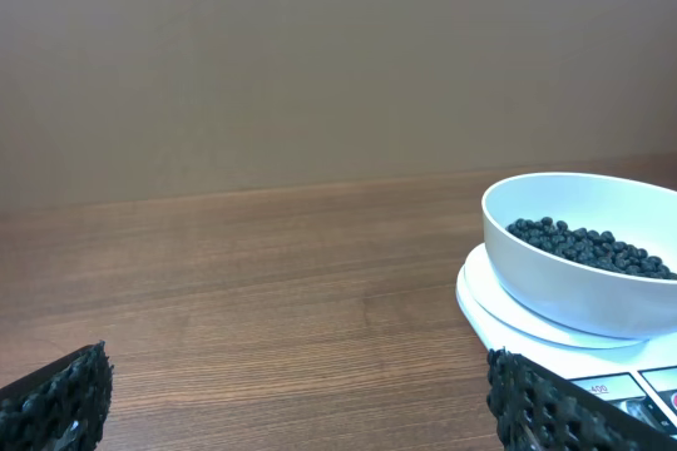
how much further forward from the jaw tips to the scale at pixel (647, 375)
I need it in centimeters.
12.7 centimeters
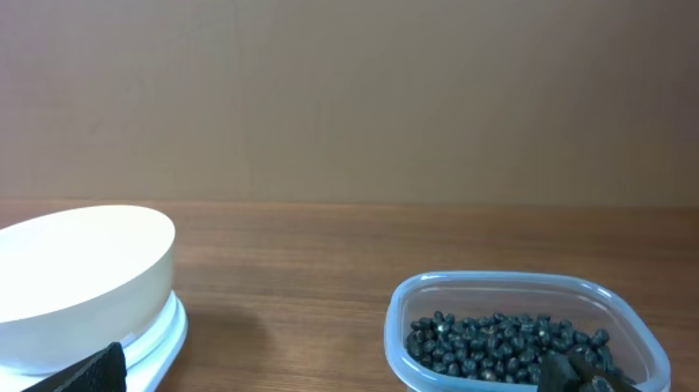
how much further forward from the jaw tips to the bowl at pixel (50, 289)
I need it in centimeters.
24.4 centimeters
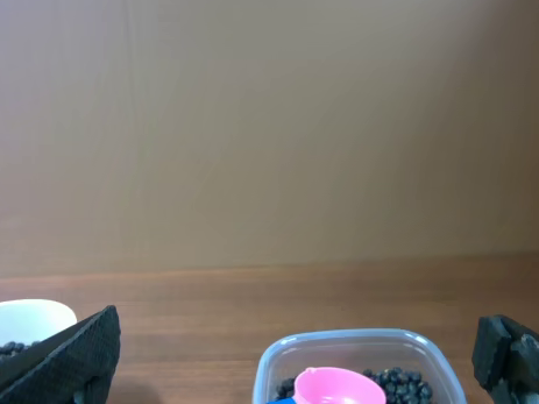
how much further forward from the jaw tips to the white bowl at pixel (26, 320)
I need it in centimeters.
21.5 centimeters
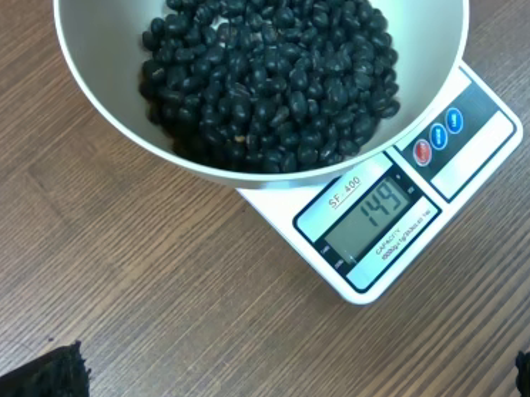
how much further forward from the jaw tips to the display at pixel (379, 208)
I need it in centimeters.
16.2 centimeters
